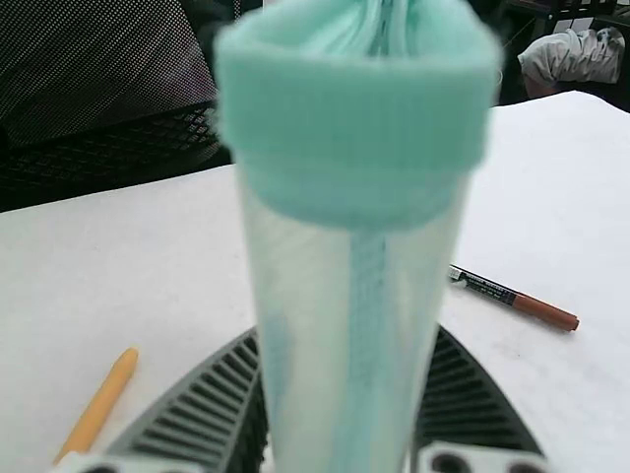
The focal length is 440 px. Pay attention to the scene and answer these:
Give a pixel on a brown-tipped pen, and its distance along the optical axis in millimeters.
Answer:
(512, 299), 320 millimeters

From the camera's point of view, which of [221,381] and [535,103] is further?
[535,103]

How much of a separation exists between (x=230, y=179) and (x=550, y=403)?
1.111ft

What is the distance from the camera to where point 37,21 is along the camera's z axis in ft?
1.82

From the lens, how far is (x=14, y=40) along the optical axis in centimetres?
56.1

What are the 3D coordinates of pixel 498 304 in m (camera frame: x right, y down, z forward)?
(0.133, 0.049, 0.325)

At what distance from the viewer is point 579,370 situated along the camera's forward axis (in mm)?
280

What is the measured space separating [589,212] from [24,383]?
1.564 feet

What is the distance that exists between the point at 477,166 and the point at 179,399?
1.407 ft

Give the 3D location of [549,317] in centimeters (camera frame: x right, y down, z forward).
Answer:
(16.1, 5.5, 30.8)

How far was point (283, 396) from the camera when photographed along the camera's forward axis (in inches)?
5.17

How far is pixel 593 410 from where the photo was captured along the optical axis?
258 millimetres

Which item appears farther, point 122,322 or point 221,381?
point 122,322

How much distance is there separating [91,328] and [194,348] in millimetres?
75

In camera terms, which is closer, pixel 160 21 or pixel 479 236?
pixel 479 236

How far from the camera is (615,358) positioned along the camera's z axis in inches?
11.33

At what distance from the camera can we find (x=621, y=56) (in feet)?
4.13

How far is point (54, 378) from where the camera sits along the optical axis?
0.883 ft

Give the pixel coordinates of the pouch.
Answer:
(364,197)

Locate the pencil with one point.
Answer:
[99,404]
